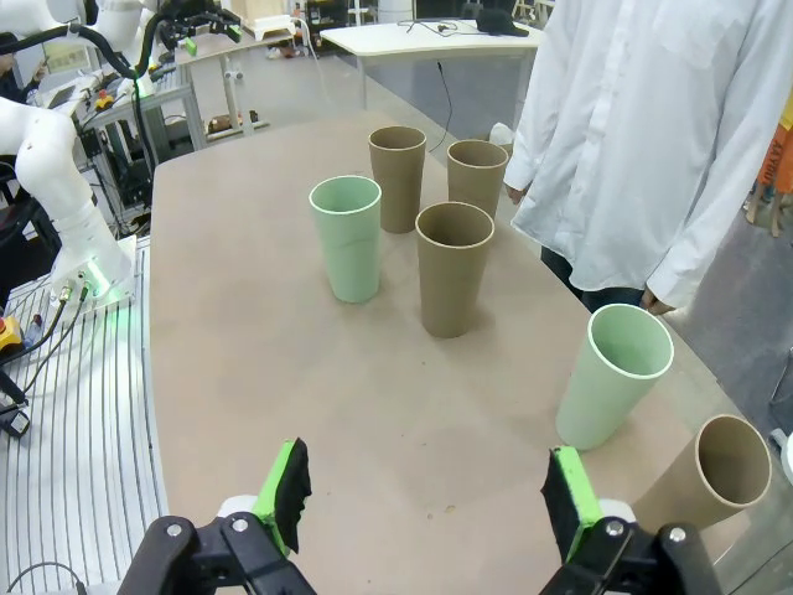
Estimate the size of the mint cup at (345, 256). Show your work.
Actual span: about 17.1 cm
Endpoints: (345, 176), (345, 301)
Span in pixels = 301 - 176 = 125 px
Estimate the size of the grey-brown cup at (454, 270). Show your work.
Actual span: about 16.8 cm
Endpoints: (454, 202), (454, 336)
Span in pixels = 336 - 202 = 134 px
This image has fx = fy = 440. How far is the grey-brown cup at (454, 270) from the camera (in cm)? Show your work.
Distance from the camera = focal length * actual span / span in pixels = 440 * 16.8 / 134 = 55.2 cm
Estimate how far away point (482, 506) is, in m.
0.421
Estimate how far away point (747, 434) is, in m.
0.292
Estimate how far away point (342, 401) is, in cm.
51.2
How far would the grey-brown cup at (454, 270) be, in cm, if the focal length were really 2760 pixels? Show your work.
Distance from the camera = focal length * actual span / span in pixels = 2760 * 16.8 / 134 = 346.0 cm
